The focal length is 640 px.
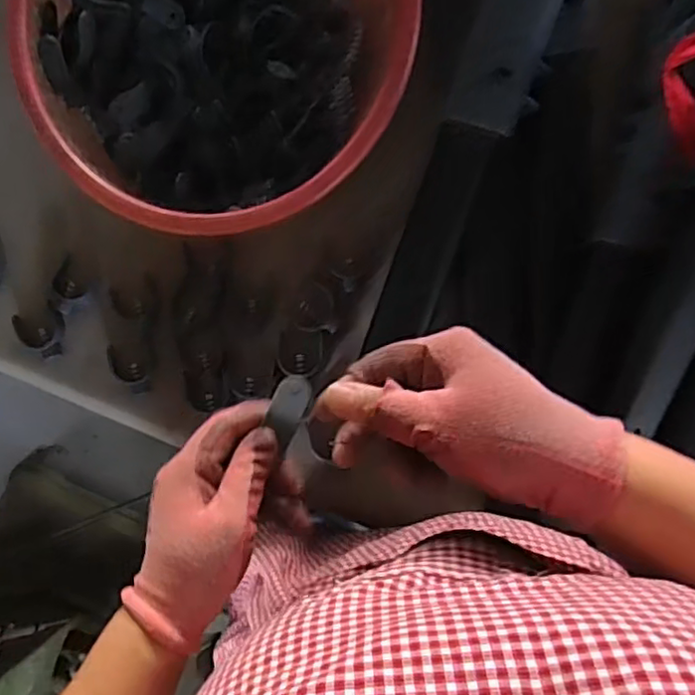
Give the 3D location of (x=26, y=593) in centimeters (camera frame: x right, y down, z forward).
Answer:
(-50.5, 38.2, 89.0)

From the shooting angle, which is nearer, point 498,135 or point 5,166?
point 498,135

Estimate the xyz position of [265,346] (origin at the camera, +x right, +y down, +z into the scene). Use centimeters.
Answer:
(-7.8, 0.3, 57.4)

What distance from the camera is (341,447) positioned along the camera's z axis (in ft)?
1.16

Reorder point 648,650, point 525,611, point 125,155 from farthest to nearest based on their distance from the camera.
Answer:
1. point 125,155
2. point 525,611
3. point 648,650

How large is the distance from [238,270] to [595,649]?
17.60 inches

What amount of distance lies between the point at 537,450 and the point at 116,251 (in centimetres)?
42.5

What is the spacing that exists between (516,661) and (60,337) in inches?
19.67

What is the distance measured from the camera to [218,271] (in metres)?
0.57

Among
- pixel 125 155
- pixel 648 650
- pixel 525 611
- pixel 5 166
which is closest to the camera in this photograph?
pixel 648 650

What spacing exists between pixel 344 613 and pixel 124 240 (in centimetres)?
43.6

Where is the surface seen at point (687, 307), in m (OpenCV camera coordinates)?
(0.233, -0.021, 0.514)

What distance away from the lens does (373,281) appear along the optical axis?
22.70 inches

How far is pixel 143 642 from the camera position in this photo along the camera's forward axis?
0.31 meters

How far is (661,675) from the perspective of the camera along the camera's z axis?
191 millimetres

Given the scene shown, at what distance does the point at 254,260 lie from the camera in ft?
1.91

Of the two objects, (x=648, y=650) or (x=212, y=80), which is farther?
(x=212, y=80)

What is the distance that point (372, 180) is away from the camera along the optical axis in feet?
1.92

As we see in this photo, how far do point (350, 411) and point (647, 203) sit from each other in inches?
11.88

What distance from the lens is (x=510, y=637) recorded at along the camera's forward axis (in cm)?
21.0

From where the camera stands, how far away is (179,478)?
340 millimetres

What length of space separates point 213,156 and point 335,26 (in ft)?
0.49

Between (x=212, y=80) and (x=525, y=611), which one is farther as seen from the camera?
(x=212, y=80)
